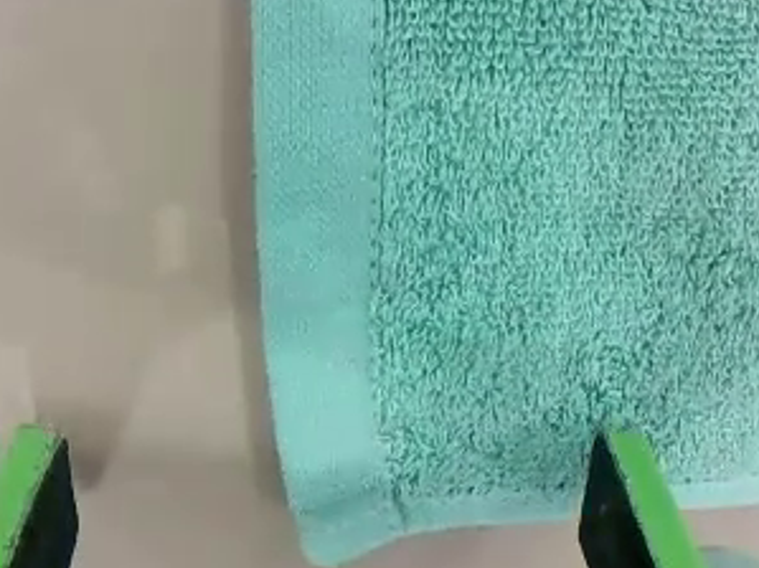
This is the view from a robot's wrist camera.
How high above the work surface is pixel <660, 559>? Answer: Its height is 4 cm.
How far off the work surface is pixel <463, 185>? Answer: Its height is 0 cm.
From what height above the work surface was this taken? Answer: The camera is at 12 cm.
